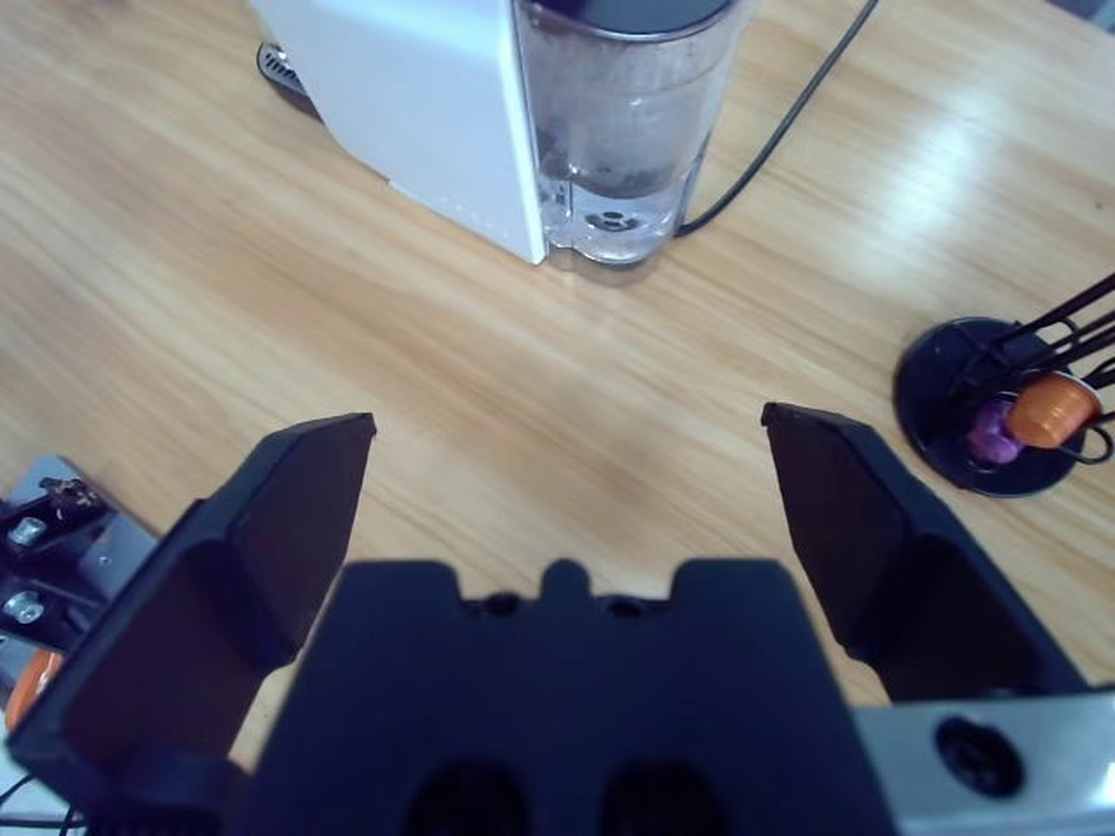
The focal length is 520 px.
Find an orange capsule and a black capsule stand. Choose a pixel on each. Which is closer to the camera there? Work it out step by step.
Orange capsule: at (1051, 410), depth: about 23.5 cm
Black capsule stand: at (969, 361), depth: about 30.5 cm
Depths: 23.5 < 30.5
Answer: orange capsule
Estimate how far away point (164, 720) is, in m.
0.063
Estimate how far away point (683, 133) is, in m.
0.228
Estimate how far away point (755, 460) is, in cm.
30.7
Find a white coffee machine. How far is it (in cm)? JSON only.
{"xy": [547, 122], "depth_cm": 22.9}
